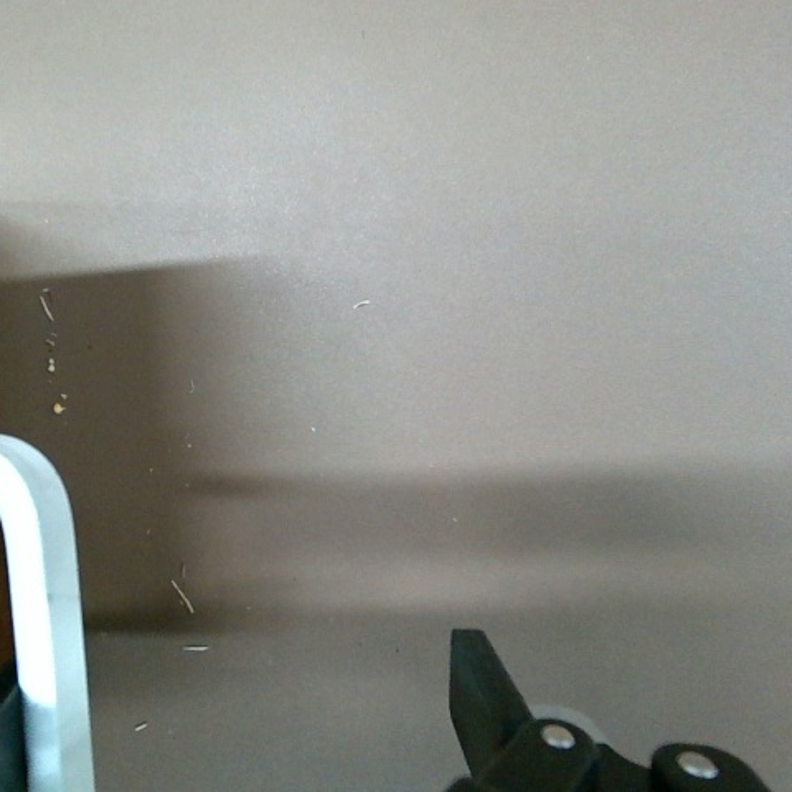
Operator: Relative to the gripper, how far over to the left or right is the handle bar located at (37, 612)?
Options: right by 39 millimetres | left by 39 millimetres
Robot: left by 39 millimetres
